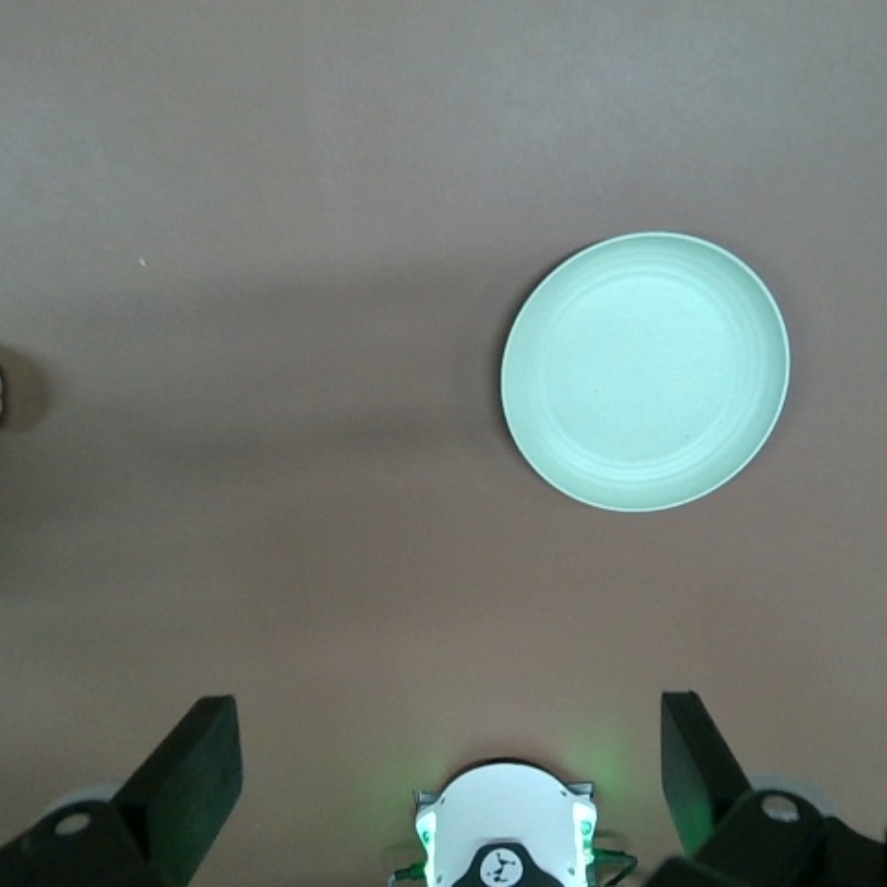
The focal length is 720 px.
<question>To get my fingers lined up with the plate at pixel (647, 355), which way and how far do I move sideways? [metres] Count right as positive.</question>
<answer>+0.134</answer>
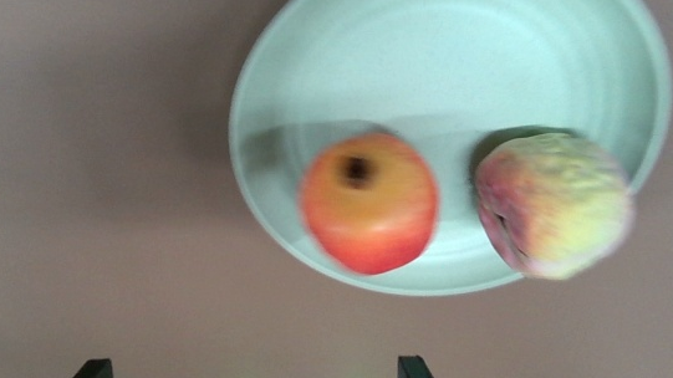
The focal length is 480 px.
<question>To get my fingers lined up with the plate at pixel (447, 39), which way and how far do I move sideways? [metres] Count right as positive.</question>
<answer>+0.093</answer>
